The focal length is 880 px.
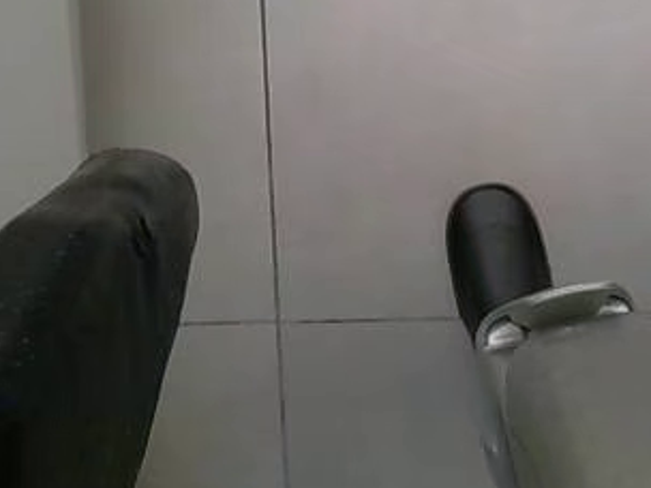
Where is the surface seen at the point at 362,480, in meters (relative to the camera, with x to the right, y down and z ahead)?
(0.030, 0.180, 0.697)

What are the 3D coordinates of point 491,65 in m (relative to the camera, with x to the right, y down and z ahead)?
(0.122, -0.131, 0.625)

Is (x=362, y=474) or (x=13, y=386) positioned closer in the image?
(x=13, y=386)

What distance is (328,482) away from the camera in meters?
0.702

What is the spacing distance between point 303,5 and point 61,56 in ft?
0.569

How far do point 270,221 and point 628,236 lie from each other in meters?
0.266

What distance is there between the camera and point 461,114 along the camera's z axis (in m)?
0.635

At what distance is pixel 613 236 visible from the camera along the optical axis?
63.3 centimetres

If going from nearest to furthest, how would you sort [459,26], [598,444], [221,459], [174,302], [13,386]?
1. [13,386]
2. [174,302]
3. [598,444]
4. [459,26]
5. [221,459]

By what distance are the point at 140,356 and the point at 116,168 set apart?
20 mm

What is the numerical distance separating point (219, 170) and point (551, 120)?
0.251 meters

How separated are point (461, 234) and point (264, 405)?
0.203 metres

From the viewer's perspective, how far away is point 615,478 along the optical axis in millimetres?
187

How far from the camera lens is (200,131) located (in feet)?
2.178

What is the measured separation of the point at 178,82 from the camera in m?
0.660

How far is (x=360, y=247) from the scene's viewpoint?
2.178 ft

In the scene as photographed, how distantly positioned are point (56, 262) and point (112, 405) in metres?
0.014

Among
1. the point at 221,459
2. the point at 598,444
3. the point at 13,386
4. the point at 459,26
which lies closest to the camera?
the point at 13,386

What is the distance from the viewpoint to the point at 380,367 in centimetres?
67.8

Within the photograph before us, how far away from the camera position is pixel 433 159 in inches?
25.36

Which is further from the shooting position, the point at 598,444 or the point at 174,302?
the point at 598,444

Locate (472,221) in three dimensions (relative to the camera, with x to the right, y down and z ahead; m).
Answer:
(0.108, -0.017, 0.641)

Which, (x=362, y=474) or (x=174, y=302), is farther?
(x=362, y=474)
